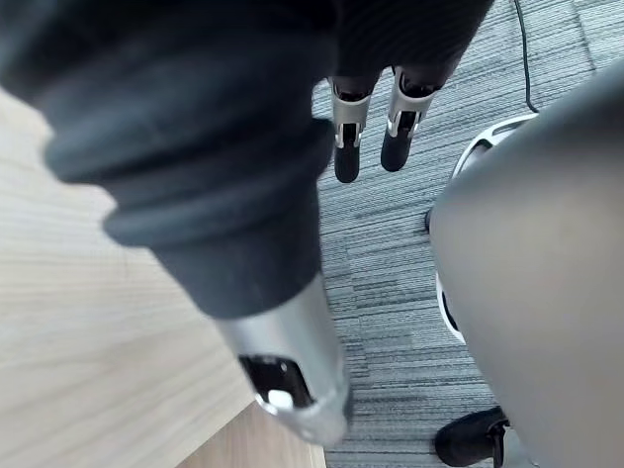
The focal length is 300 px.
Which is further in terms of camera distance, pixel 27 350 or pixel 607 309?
pixel 27 350

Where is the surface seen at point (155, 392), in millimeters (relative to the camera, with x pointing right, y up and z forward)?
(-129, -131, 238)

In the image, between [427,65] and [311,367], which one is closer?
[311,367]

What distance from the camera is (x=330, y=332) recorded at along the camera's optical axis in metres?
0.07

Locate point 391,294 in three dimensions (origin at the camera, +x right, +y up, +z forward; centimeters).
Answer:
(15.2, -11.7, 57.6)

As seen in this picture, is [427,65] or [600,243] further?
[427,65]

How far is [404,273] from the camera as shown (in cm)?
57.2

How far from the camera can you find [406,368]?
1.820 feet

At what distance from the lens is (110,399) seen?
20.6 centimetres

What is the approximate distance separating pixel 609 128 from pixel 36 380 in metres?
0.29

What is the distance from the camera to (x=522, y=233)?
0.09m

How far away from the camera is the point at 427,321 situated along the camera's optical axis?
21.79 inches

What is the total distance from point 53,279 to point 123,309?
0.168ft

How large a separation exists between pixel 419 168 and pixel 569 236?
0.54 meters

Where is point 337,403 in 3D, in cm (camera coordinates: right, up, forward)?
(0.7, -4.5, 7.8)

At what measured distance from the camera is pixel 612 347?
72mm

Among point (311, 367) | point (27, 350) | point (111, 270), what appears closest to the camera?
point (311, 367)

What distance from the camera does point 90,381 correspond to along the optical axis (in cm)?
19.8

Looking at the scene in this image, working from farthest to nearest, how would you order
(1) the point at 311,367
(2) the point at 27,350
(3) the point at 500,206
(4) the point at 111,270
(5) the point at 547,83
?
(5) the point at 547,83 > (4) the point at 111,270 > (2) the point at 27,350 > (3) the point at 500,206 > (1) the point at 311,367

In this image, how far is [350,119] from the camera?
6.20 inches

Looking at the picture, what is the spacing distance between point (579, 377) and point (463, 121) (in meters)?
0.59

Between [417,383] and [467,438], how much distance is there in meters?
0.11

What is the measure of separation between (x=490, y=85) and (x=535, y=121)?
58.3 cm
